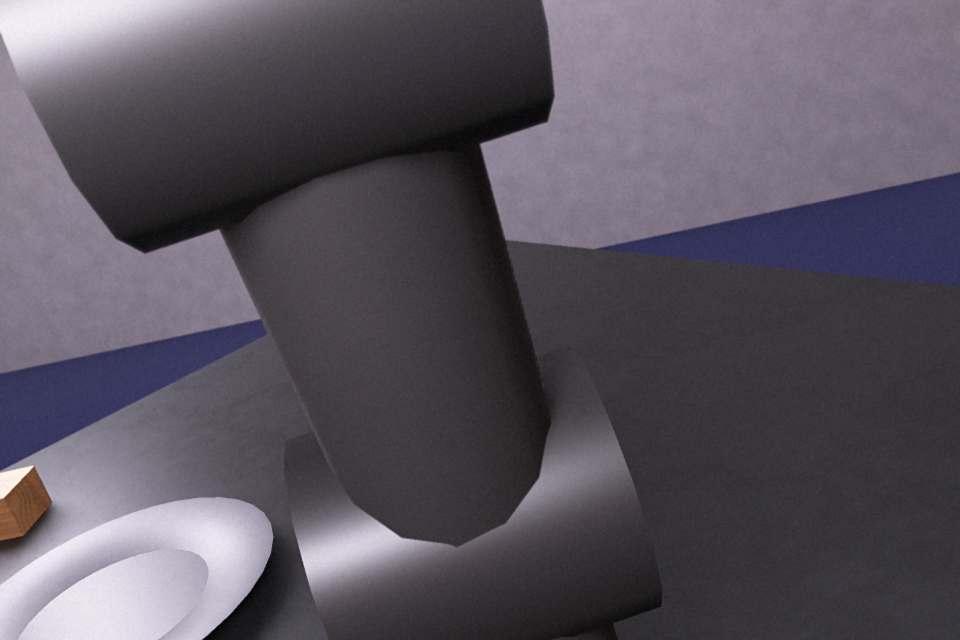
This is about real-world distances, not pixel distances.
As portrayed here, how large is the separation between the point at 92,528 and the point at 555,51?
2.594 metres

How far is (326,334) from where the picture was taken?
275 millimetres

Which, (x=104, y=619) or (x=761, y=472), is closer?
(x=761, y=472)

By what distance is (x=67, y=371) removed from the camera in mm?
3882

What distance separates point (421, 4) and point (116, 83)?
63 millimetres

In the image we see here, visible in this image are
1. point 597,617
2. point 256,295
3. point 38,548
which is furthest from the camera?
point 38,548

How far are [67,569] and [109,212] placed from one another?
0.615 metres

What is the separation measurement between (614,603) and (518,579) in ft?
0.117

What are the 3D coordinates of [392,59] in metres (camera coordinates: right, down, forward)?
(-0.018, -0.054, 0.220)

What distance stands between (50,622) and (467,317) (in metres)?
0.558

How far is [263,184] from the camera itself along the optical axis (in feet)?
0.779

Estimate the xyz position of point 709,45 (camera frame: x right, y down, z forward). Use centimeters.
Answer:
(67.0, -80.1, 309.0)

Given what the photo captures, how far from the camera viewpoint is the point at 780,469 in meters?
0.637

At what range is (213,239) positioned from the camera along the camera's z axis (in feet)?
12.096

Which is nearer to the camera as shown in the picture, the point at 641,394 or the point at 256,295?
the point at 256,295

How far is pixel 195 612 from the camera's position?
666 millimetres

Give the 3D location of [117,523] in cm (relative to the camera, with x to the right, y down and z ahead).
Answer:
(-27.5, 15.4, 80.3)

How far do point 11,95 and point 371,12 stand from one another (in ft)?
12.511

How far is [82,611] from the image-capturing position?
71.7cm

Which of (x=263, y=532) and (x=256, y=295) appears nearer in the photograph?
(x=256, y=295)

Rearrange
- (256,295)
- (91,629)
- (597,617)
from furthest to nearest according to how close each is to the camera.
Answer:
(91,629)
(597,617)
(256,295)

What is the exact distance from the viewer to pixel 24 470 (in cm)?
89.7

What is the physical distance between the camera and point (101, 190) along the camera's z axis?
0.224m
